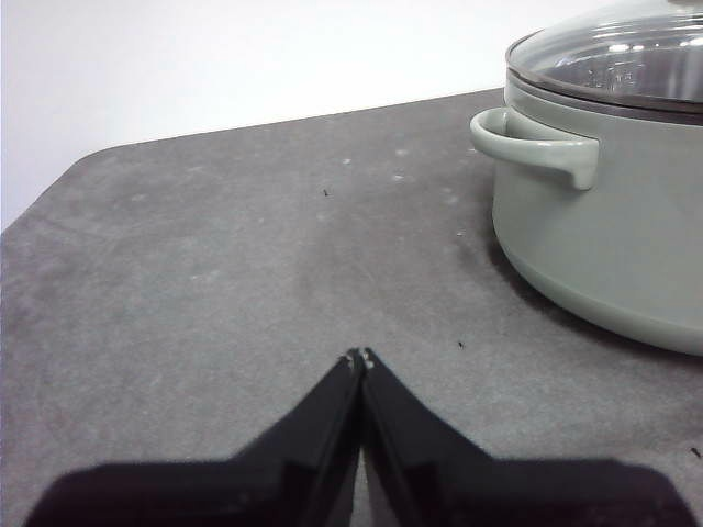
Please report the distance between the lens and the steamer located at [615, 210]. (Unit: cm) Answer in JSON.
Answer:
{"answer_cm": 23.6}
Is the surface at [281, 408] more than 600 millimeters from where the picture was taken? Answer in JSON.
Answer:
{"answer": false}
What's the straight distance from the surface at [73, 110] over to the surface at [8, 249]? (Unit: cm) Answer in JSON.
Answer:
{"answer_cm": 29.9}
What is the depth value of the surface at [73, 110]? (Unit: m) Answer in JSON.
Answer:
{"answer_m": 0.704}
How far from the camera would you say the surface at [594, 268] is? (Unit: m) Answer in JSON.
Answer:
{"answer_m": 0.259}
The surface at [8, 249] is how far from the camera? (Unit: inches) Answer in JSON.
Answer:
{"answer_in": 19.4}
